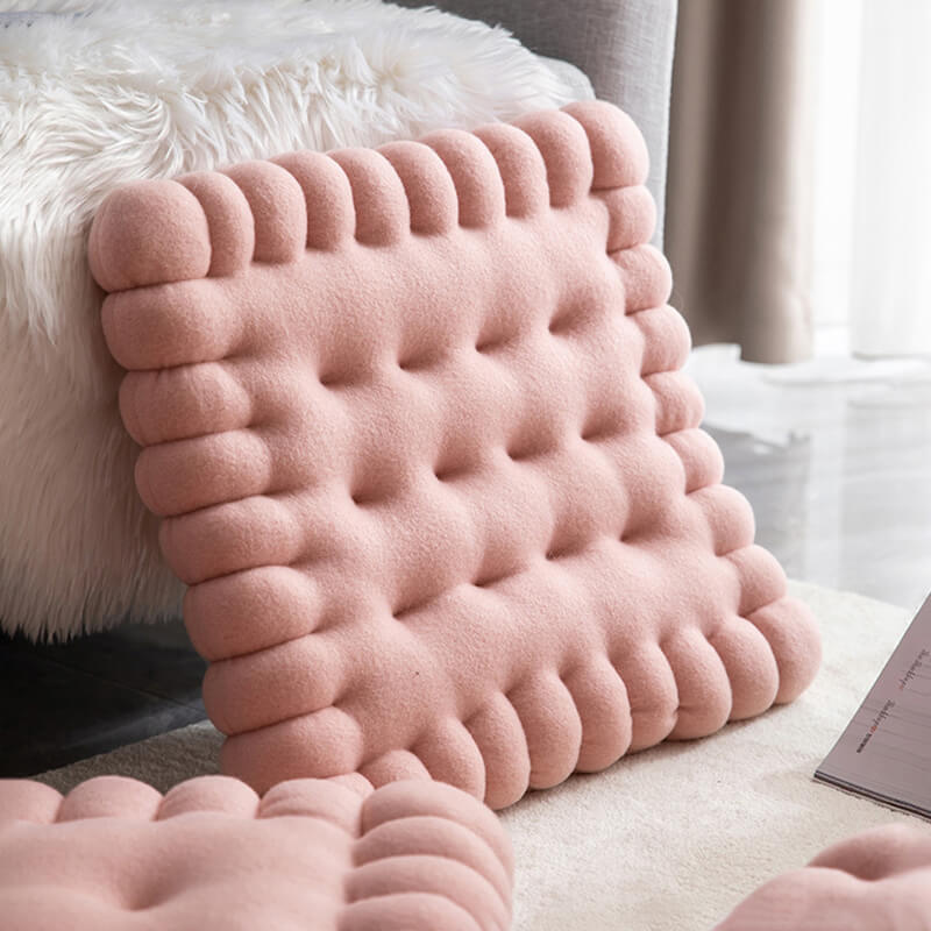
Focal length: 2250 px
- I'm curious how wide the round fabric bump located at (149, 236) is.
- 7.8 centimetres
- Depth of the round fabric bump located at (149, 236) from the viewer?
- 141.7 centimetres
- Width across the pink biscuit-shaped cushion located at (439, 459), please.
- 39.3 centimetres
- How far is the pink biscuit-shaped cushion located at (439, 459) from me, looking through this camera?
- 152.8 centimetres
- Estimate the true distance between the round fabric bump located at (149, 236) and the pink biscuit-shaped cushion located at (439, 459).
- 25.4 centimetres
